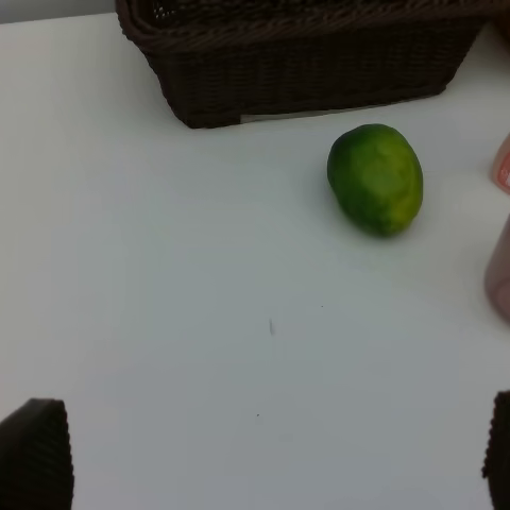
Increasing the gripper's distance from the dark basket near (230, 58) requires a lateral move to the right.
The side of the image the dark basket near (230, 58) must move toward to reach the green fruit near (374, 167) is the right.
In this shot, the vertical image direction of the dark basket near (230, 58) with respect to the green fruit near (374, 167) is up.
